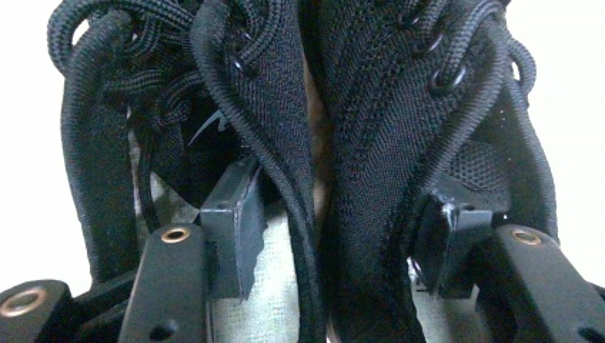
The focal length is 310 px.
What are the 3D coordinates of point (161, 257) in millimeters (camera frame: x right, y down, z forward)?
(-29, 18, 64)

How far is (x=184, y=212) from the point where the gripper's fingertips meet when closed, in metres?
0.061

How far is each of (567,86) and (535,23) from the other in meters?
0.042

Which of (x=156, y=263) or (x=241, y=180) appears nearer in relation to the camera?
(x=156, y=263)

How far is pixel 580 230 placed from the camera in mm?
179

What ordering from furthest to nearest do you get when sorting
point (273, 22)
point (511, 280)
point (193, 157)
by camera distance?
point (193, 157), point (273, 22), point (511, 280)

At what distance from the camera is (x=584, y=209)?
180 mm

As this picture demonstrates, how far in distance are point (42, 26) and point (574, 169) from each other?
0.318 meters

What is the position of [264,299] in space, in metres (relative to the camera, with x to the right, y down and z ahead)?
(-0.017, 0.055, 0.135)

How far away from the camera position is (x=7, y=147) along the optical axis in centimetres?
17.1

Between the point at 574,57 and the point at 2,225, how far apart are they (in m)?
0.342

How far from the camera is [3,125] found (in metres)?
0.171

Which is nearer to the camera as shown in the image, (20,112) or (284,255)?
(284,255)

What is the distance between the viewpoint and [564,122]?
0.598ft

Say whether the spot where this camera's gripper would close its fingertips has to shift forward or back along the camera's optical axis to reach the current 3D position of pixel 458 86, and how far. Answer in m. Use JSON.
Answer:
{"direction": "back", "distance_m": 0.038}

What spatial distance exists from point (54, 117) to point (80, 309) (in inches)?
6.05

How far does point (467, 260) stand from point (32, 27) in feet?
0.788

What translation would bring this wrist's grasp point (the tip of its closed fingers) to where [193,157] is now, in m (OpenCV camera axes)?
(-0.051, -0.013, 0.003)

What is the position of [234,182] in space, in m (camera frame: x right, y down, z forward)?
(-0.019, 0.003, 0.087)

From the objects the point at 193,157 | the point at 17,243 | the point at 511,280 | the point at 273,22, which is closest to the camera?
the point at 511,280

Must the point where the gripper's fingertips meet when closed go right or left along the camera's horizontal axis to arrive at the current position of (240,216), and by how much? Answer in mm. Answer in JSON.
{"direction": "left", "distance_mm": 25}

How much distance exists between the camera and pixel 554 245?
0.066m

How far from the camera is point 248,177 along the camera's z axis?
3.53 inches

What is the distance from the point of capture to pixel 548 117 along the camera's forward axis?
18.2 cm

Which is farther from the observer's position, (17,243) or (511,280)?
(17,243)

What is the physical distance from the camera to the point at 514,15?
18.5cm
